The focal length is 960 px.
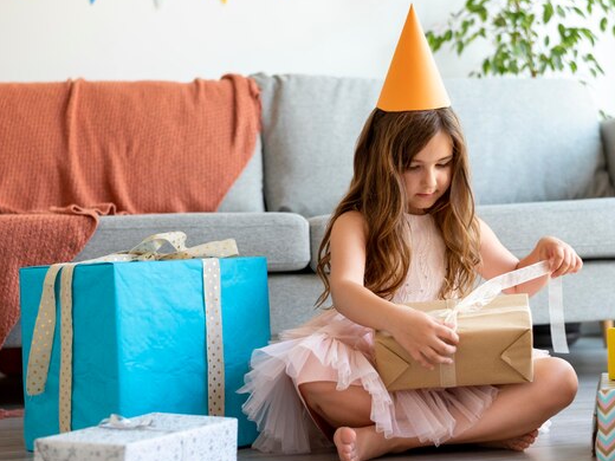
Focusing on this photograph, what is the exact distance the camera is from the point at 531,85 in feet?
9.50

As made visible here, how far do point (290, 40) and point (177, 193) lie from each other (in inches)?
33.9

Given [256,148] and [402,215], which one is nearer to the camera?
[402,215]

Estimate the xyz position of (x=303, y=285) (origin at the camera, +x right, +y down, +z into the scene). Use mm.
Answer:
(-9, 122, 2137)

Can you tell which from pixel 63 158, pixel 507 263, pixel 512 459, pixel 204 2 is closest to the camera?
pixel 512 459

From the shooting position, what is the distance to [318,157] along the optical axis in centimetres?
268

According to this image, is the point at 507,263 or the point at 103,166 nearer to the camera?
the point at 507,263

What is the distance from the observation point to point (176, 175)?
257cm

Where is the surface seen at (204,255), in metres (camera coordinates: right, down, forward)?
(-0.18, 0.04, 1.62)

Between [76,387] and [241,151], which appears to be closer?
[76,387]

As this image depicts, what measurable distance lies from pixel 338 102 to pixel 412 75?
3.82 ft

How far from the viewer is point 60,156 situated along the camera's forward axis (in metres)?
2.56

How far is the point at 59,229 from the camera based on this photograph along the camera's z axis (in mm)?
2029

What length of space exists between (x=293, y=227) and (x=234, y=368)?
0.61m

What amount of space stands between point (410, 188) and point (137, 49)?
5.70 feet

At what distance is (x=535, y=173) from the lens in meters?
2.80

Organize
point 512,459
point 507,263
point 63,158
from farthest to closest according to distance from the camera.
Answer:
1. point 63,158
2. point 507,263
3. point 512,459

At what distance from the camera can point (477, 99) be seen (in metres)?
2.82

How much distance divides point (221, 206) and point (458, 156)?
1097 mm

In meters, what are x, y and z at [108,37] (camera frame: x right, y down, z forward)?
(-0.64, -0.62, 3.09)

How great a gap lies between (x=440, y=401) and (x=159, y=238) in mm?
535

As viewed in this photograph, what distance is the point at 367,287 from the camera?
1588mm

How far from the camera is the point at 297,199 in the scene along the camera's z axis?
104 inches
